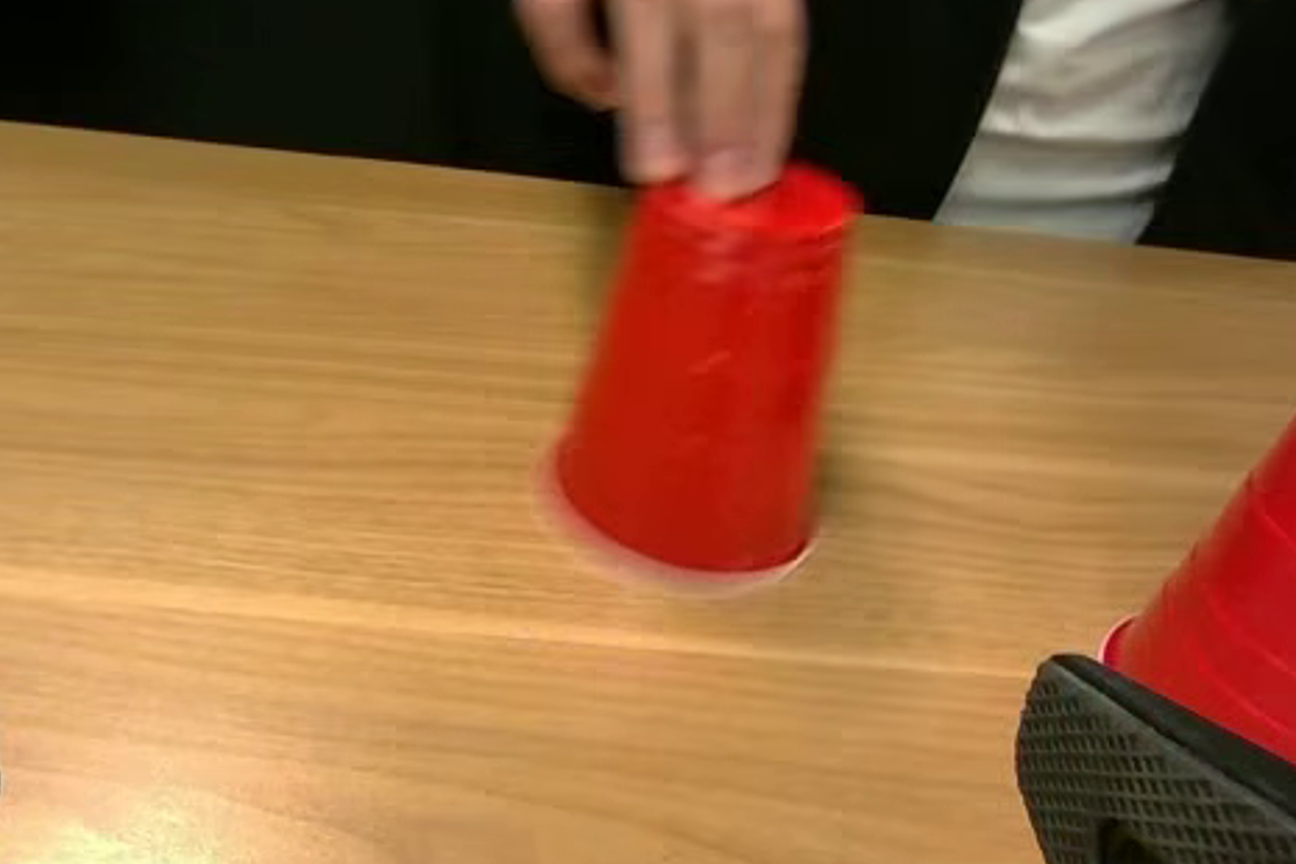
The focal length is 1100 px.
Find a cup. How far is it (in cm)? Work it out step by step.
Pixel: (687, 450)
Endpoints: (595, 354), (824, 389)
Apparent span = √((824 - 595)² + (389 - 354)²) = 232 px
Physical span ≈ 6.9 cm
Depth = focal length × physical span / apparent span = 1100 × 6.9 / 232 = 32.7 cm
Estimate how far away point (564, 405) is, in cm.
41.5
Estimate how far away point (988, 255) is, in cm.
58.5
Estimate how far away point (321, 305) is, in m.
0.462
